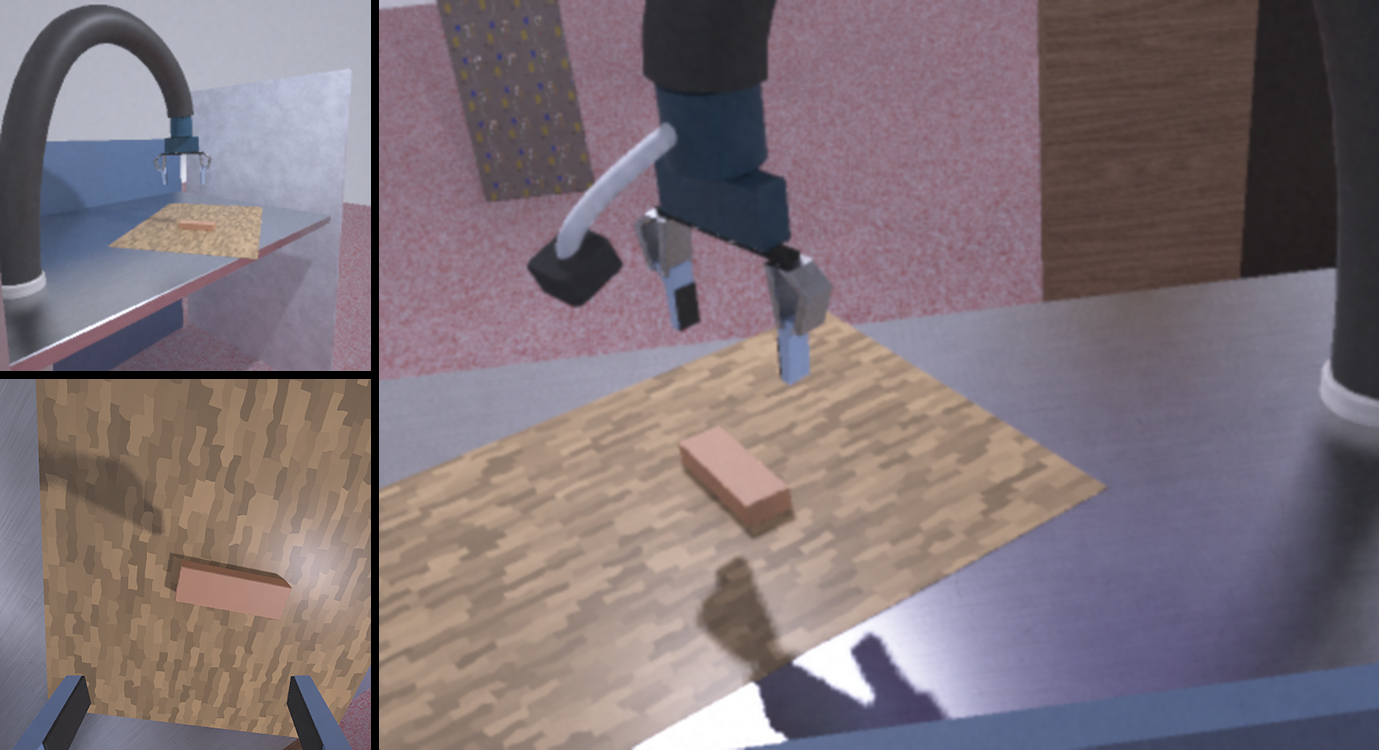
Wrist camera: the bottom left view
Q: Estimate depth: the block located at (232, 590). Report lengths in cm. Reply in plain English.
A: The camera sees the block located at (232, 590) at a depth of 23.5 centimeters.
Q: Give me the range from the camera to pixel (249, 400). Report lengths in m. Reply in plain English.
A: Pixel (249, 400) appears at a camera distance of 0.197 meters.
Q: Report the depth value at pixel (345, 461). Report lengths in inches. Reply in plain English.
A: Pixel (345, 461) lies at roughly 8.2 inches from the camera.
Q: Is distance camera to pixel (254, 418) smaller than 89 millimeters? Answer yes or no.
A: No.
